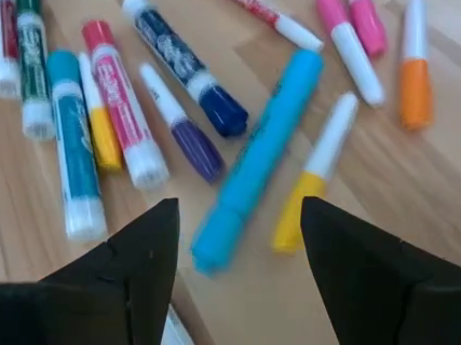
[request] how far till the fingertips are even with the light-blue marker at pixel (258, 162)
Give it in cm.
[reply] The forward distance from the fingertips along the gripper's axis to the light-blue marker at pixel (258, 162) is 5.3 centimeters.
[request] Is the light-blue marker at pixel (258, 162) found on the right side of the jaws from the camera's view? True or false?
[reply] true
